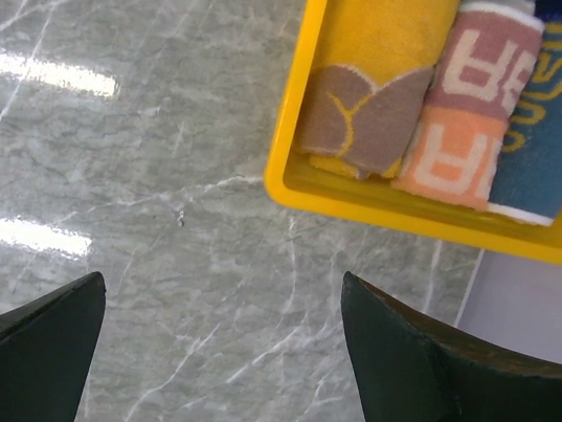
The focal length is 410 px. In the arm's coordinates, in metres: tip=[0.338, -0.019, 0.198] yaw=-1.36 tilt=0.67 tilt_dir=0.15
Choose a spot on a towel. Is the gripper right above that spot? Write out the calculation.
Towel: pixel (486, 67)
Spot straight below the gripper: (219, 208)
Offset right in the picture: about 0.172 m
Offset up in the picture: about 0.099 m
Picture right, in the arm's axes = (cos(yaw), sin(yaw)) = (cos(-1.36), sin(-1.36)) = (0.209, -0.978)
Picture up, in the arm's axes = (-sin(yaw), cos(yaw)) = (0.978, 0.209)
Move = offset right * picture right + offset up * picture up = 0.172 * (0.209, -0.978) + 0.099 * (0.978, 0.209) = (0.133, -0.148) m
New position = tip + move = (0.338, -0.019) + (0.133, -0.148) = (0.471, -0.167) m
Length of the move = sqrt(0.133^2 + (-0.148)^2) = 0.199 m
Lined up (within 0.02 m)? 0.199 >= 0.02, so no
